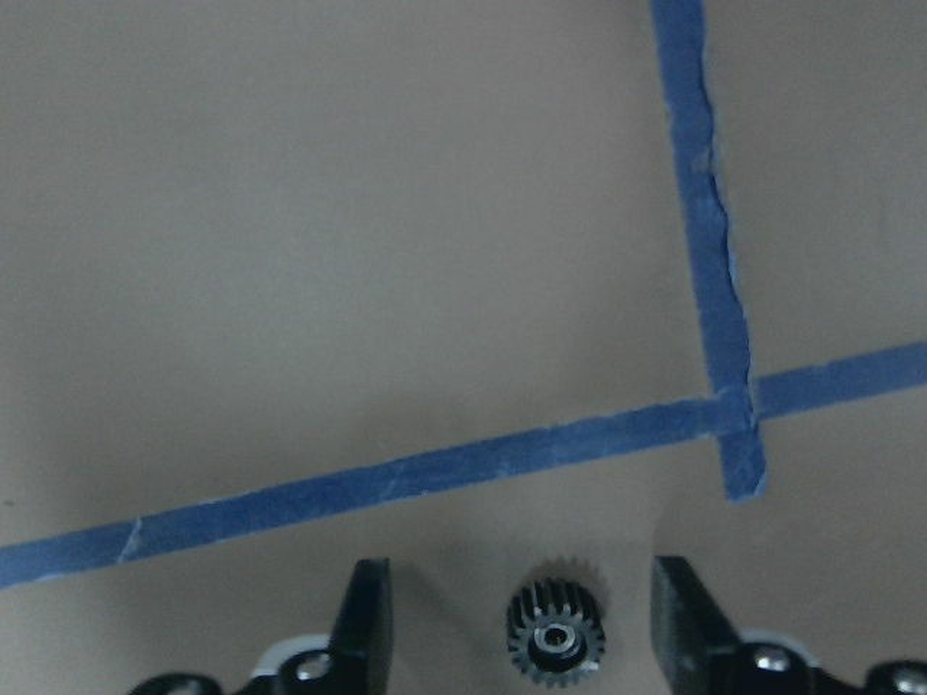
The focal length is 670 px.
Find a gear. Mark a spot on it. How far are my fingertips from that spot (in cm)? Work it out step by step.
Where the fingertips would meet: pixel (519, 590), depth ≈ 16.0 cm
Gear: pixel (555, 626), depth ≈ 15.4 cm
Forward = object depth − fingertip depth = 15.4 − 16.0 = -0.6 cm
Right of the fingertips ≈ 0.8 cm
Down from the fingertips ≈ 0.6 cm
Total distance = √(forward² + right² + down²) = √((-0.6)² + 0.8² + 0.6²) = 1.2 cm
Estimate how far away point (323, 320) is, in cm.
14.5
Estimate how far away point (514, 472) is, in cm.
15.2
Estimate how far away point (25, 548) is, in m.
0.158
